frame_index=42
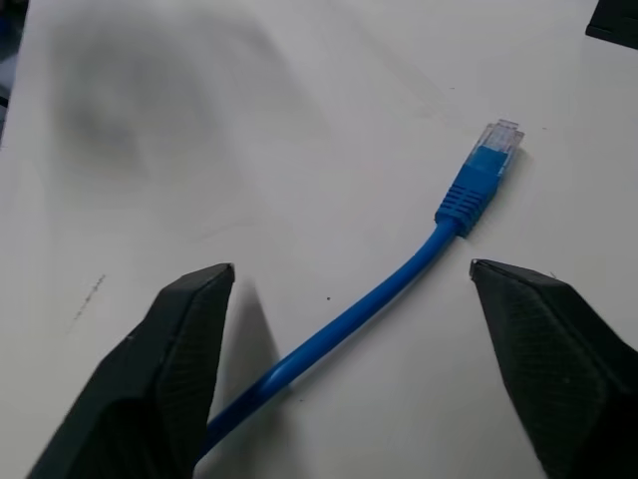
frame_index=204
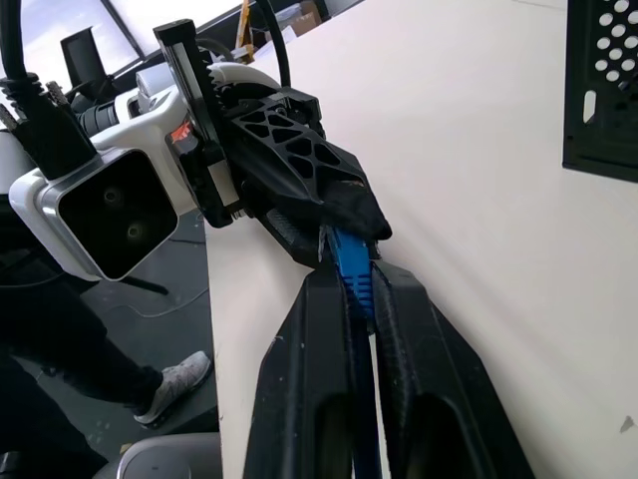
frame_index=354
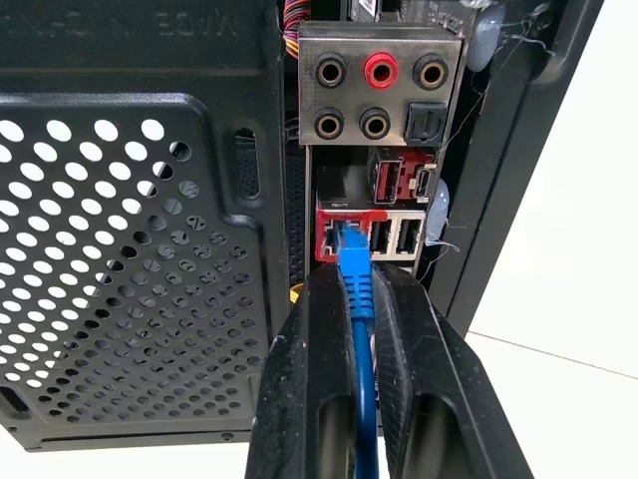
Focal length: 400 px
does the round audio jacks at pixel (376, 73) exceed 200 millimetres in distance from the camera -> no
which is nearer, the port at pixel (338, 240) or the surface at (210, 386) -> port at pixel (338, 240)
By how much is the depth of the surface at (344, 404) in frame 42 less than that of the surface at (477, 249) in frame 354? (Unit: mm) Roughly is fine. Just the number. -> 31
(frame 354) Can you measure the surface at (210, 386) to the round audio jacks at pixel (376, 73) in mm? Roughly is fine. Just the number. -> 131
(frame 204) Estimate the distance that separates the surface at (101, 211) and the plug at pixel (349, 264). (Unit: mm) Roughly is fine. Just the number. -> 98
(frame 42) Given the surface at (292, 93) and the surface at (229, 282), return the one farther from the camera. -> surface at (292, 93)
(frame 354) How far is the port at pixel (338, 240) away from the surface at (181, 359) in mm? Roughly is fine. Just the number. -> 84
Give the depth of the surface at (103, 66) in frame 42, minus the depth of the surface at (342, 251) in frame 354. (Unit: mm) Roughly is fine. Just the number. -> 99
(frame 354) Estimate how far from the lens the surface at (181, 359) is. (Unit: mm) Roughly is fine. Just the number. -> 148
